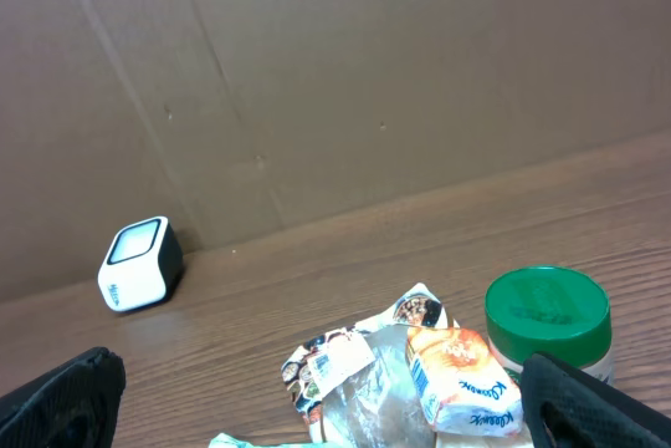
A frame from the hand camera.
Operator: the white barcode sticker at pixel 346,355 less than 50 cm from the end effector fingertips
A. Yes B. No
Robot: A
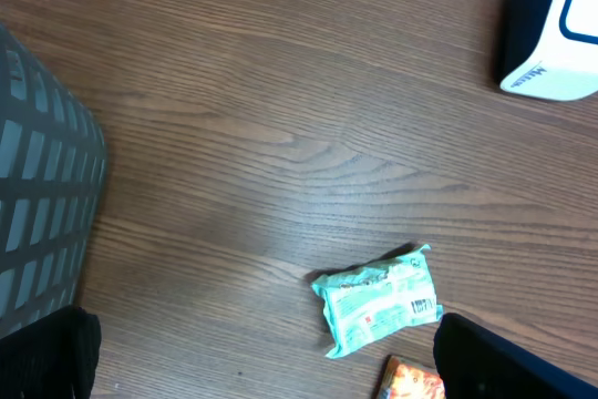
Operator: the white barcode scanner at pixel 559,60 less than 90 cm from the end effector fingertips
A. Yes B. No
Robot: A
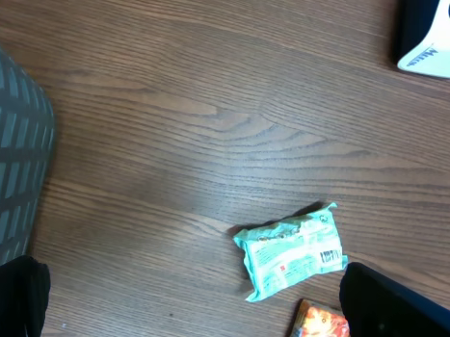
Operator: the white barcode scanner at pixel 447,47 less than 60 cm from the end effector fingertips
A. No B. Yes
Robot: B
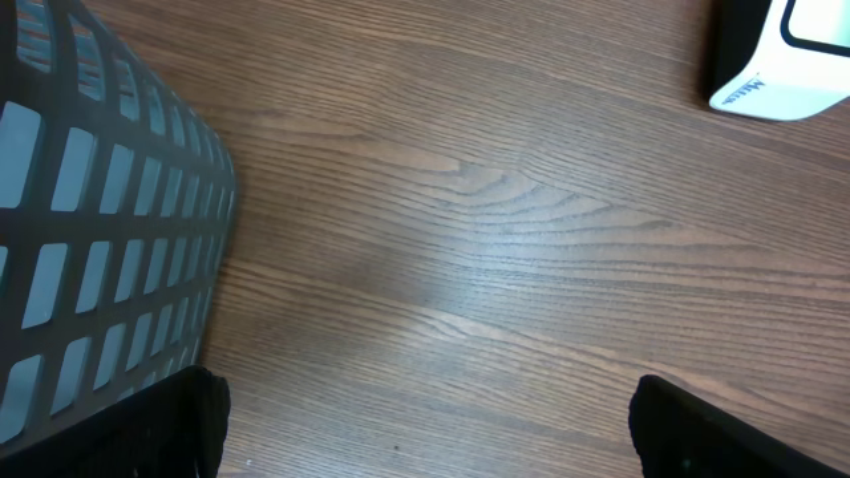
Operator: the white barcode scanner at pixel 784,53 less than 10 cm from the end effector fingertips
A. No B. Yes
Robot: A
